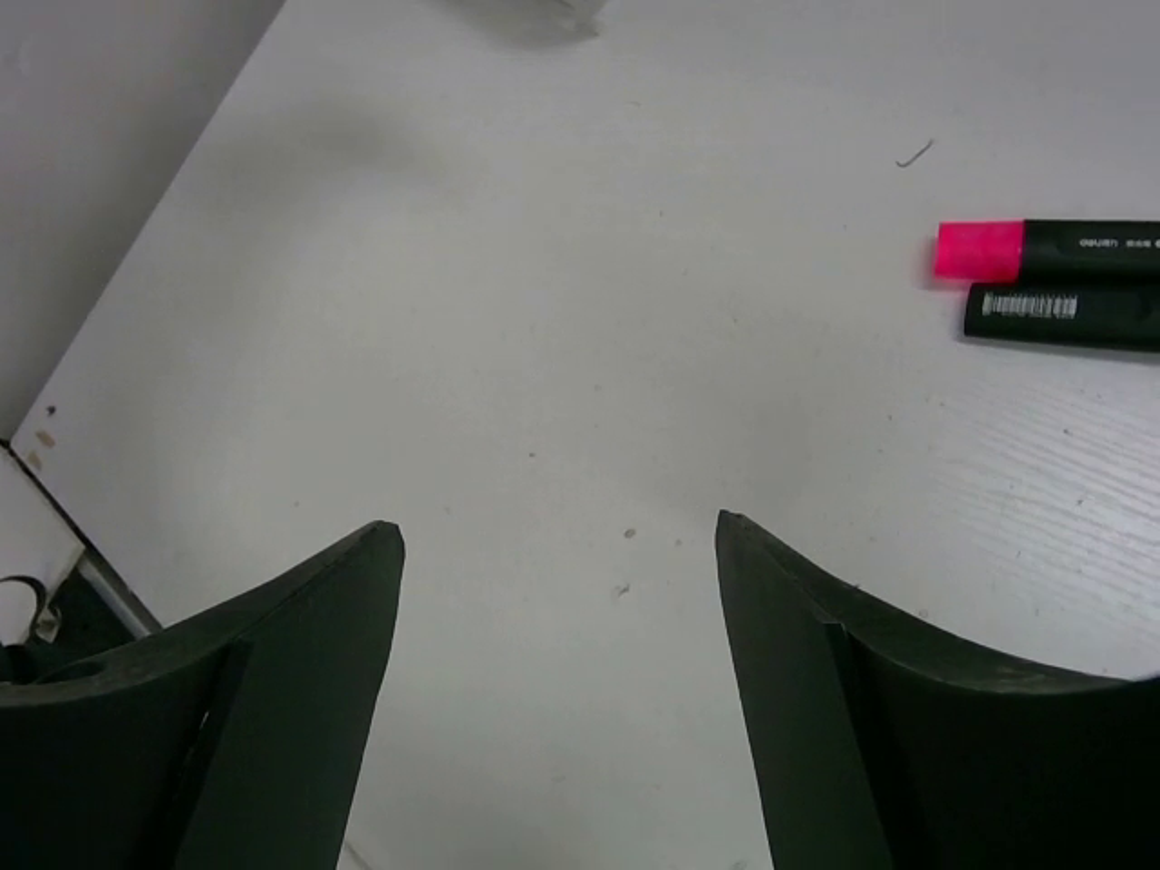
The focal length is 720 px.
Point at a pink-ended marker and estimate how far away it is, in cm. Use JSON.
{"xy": [997, 252], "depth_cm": 28.9}
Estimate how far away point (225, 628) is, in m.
0.09
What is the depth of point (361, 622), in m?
0.12
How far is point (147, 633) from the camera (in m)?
0.46
